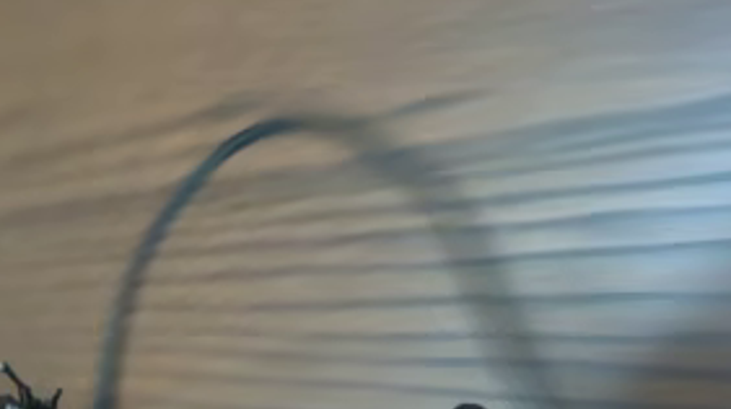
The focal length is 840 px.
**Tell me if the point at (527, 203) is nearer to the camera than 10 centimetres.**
Nope

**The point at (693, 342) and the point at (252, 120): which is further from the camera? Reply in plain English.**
The point at (252, 120) sits farther back.

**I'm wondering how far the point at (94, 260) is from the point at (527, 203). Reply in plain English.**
15.4 centimetres

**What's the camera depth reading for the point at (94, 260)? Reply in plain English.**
I'd say 29.6 centimetres.

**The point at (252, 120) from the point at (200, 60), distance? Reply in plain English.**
About 3.1 centimetres apart.

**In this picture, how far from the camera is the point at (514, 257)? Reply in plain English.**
That's 23.7 centimetres.

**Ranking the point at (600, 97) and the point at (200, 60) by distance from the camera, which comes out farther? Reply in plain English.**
It's the point at (200, 60).

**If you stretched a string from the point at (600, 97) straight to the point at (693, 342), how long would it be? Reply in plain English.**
Looks like 6.5 centimetres.

